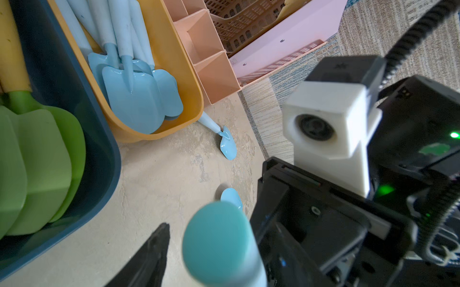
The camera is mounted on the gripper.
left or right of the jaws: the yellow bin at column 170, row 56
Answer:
left
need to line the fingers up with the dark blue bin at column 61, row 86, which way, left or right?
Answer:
left
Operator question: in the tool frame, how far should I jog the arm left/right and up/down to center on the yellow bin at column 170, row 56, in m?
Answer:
left by 0.092 m, then up by 0.083 m
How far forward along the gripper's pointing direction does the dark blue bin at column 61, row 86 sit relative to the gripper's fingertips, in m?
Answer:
~0.100 m
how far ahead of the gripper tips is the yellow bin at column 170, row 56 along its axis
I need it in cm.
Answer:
~24.9 cm
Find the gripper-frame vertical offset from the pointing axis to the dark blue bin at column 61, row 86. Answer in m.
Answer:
up by 0.061 m
